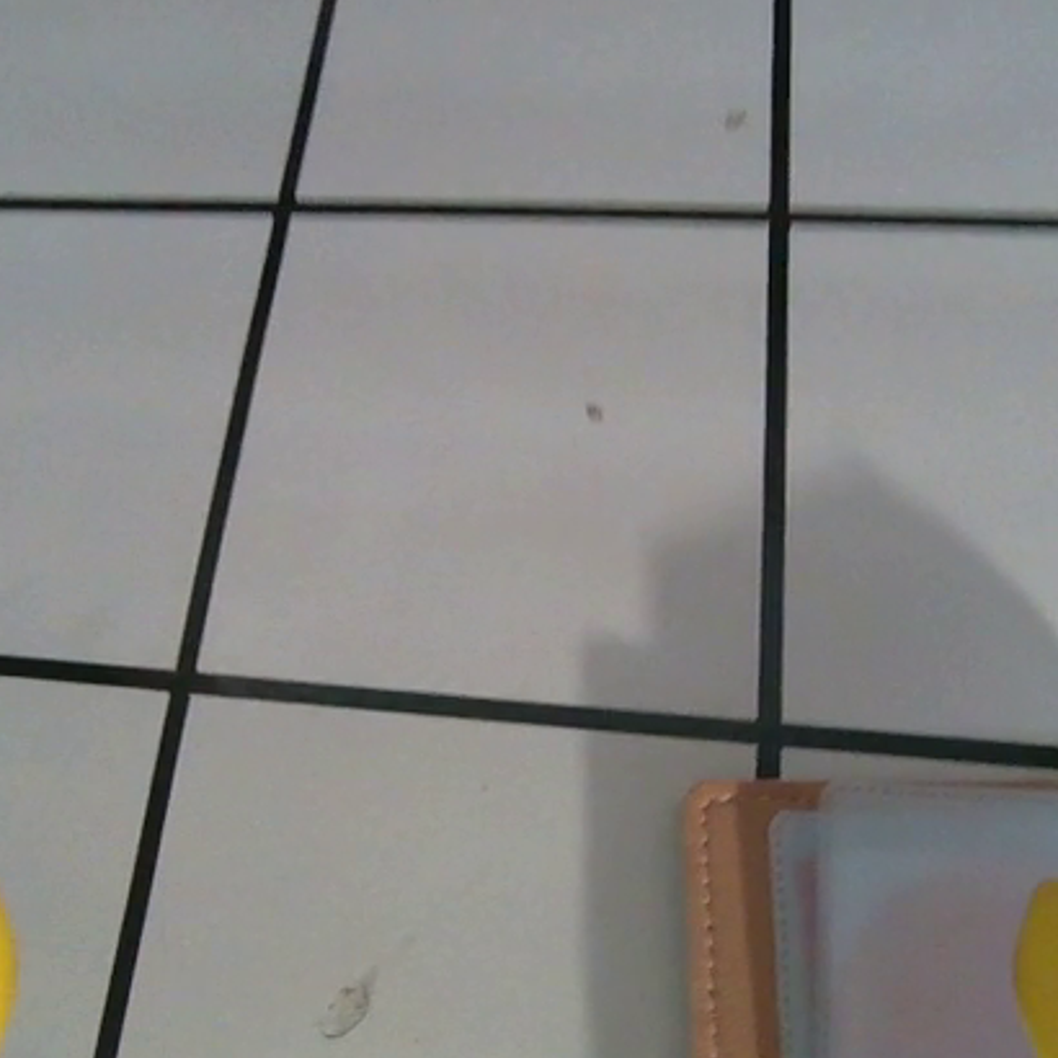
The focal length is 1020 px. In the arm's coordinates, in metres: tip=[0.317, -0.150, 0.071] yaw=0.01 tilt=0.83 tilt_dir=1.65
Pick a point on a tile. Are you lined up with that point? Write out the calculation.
Tile: pixel (496, 489)
Going straight down, the gripper lands at: (543, 935)
Error right in the picture ≈ -0.007 m
Error up in the picture ≈ 0.075 m
Picture right, in the arm's axes = (cos(yaw), sin(yaw)) = (cos(0.01), sin(0.01)) = (1.000, 0.010)
Picture up, in the arm's axes = (-sin(yaw), cos(yaw)) = (-0.010, 1.000)
Move = error right · picture right + error up · picture up = -0.007 · (1.000, 0.010) + 0.075 · (-0.010, 1.000) = (-0.008, 0.075) m
New position = tip + move = (0.317, -0.150) + (-0.008, 0.075) = (0.309, -0.075) m
Distance to move = √((-0.008)² + 0.075²) = 0.075 m
Lined up (within 0.02 m)? 0.075 ≥ 0.02, so no
